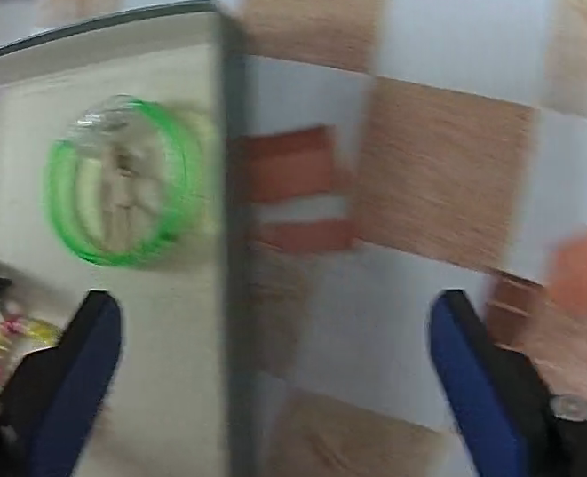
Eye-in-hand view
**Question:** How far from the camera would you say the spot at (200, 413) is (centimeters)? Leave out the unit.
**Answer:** 23.0

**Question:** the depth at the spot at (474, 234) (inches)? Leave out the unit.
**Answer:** 7.8

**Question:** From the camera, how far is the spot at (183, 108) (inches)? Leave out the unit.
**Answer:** 9.2

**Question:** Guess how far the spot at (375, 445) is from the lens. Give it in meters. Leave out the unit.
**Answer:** 0.209

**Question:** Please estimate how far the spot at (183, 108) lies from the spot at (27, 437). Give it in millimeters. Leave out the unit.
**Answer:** 183

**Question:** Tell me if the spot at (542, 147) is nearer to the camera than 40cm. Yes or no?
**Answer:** Yes

